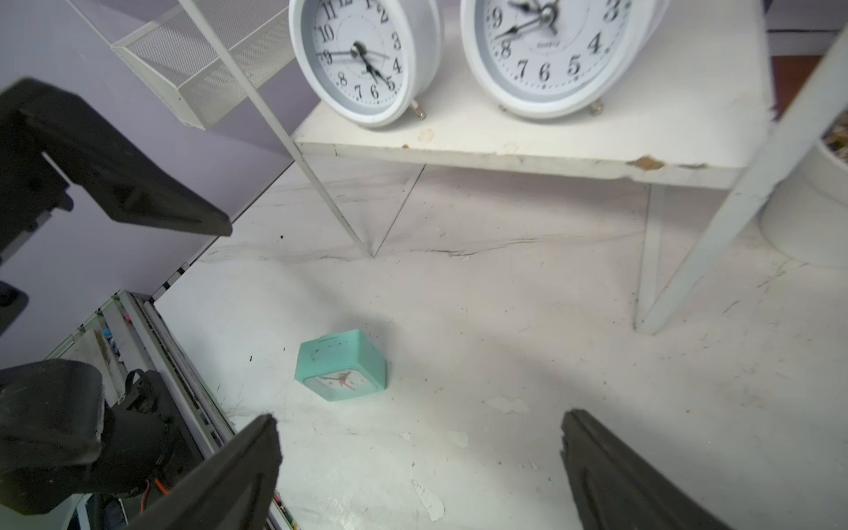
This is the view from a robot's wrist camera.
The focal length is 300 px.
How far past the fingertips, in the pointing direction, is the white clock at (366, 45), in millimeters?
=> 147 millimeters
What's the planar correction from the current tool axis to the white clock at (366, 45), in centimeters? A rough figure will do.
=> 3 centimeters left; 12 centimeters up
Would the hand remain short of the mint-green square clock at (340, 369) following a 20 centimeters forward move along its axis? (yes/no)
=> no
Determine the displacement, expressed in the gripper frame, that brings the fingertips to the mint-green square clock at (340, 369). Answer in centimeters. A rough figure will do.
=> 7 centimeters left; 9 centimeters down; 12 centimeters forward
